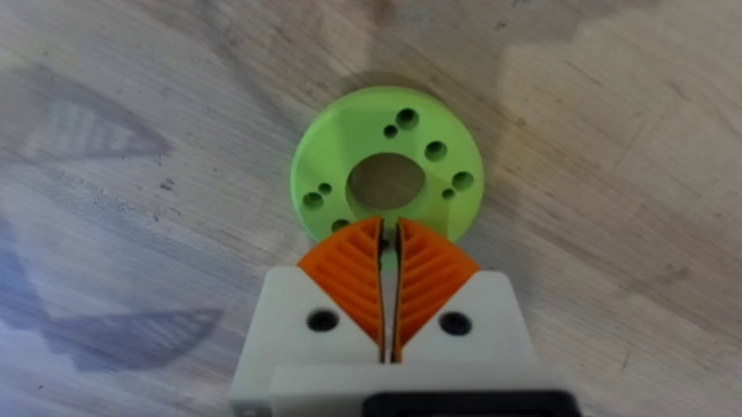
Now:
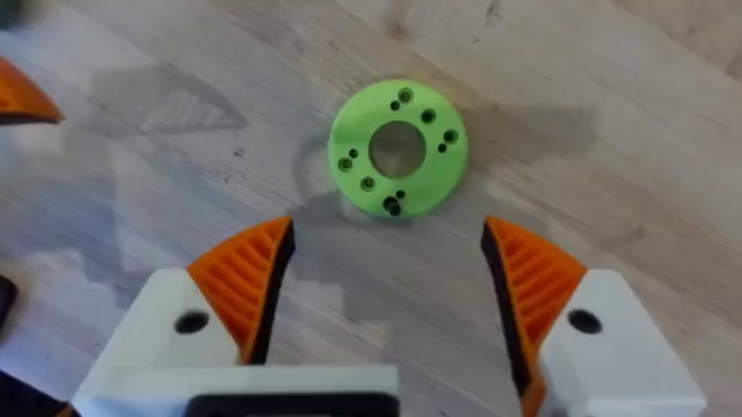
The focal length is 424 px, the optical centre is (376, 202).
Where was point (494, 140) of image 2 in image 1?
[514, 168]
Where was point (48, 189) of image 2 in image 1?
out of view
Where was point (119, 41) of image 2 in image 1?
out of view
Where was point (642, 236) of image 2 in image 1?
[685, 277]
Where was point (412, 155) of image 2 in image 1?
[401, 189]
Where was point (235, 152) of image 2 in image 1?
[162, 184]
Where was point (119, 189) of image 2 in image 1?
[16, 229]
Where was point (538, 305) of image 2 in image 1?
on the gripper
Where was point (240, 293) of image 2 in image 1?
on the gripper
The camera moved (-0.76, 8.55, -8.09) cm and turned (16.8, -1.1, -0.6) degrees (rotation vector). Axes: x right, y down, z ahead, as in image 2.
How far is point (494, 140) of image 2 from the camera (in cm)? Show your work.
In image 1: (514, 168)
Lens distortion: small
With the camera's turn undone = (514, 168) rotated by (-16.8, 1.1, 0.6) degrees = (526, 296)
Shift in y = 296 - 140 = 156 px
Pixels from centre = 296 - 202 = 94 px
Depth = (focal length * move down - pixels from centre * move ahead) / shift = (424 * 8.55 - 94 * (-8.09)) / 156 = (3625.2 - (-760.46)) / 156 = 4385.66 / 156 = 28.1 cm
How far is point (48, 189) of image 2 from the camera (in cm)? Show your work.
In image 1: out of view, so can't triangulate
Estimated depth: about 29.5 cm
